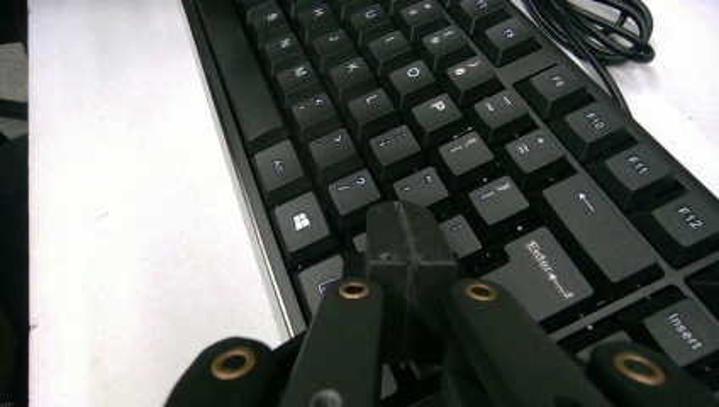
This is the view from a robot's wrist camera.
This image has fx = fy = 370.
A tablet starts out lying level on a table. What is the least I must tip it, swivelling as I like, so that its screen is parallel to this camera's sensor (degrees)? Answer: 27 degrees
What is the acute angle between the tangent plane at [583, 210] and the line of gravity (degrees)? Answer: 89 degrees
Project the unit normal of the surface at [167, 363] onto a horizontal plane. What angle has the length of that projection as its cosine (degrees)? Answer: 90 degrees
